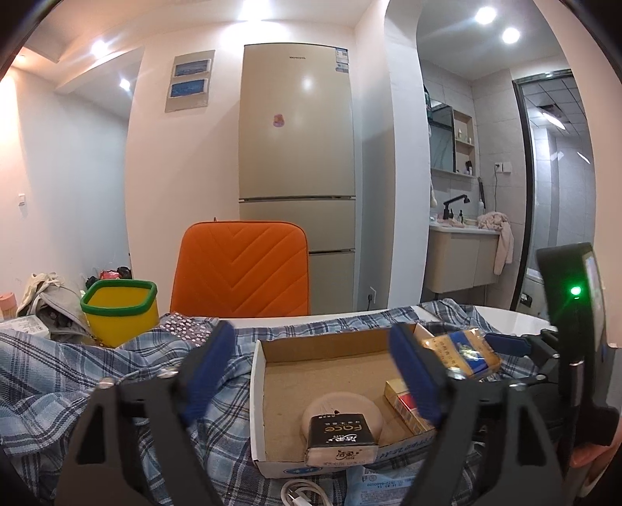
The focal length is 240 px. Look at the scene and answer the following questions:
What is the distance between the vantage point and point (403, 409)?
206mm

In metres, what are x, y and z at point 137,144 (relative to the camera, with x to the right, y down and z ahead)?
(-1.220, -0.817, 1.212)

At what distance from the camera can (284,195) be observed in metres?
1.006

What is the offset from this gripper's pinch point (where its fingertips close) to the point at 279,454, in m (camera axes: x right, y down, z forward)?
(-0.029, 0.150, 0.040)

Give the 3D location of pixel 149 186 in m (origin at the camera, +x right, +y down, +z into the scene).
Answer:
(-1.090, -0.502, 1.308)

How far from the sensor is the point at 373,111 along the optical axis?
50.05 inches

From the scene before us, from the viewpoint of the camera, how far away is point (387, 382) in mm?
241

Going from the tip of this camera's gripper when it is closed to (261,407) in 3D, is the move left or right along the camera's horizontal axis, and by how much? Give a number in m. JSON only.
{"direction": "left", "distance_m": 0.052}

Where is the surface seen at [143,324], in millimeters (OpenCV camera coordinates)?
(-254, 99, 291)

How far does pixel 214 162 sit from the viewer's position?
53.59 inches

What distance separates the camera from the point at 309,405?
0.716 feet

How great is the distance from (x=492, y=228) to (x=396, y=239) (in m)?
0.882

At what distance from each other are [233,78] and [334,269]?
144.0 cm

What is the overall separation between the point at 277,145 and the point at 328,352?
0.903 meters

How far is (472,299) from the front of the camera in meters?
1.901

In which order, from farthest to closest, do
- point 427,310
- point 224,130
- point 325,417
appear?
point 224,130
point 427,310
point 325,417

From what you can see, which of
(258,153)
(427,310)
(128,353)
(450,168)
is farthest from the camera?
(450,168)

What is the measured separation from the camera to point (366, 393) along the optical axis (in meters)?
0.253

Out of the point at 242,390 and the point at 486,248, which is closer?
the point at 242,390

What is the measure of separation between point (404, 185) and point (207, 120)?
1.303m

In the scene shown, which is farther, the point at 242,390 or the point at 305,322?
the point at 305,322

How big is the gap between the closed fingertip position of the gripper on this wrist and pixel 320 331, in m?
0.291

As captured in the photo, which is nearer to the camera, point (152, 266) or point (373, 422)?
point (373, 422)

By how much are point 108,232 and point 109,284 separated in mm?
2949

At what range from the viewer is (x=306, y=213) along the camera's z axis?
104.1 cm

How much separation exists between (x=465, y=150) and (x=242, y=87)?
1858 mm

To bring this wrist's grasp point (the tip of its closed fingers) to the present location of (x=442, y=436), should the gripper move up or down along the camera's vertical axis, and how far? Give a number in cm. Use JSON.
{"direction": "down", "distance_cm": 1.7}
